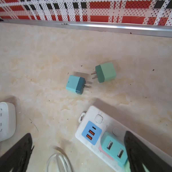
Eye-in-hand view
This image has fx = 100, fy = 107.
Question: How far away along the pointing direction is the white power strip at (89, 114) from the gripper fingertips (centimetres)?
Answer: approximately 10.7 cm

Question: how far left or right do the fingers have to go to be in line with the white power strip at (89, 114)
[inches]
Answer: 1.2 in to the right

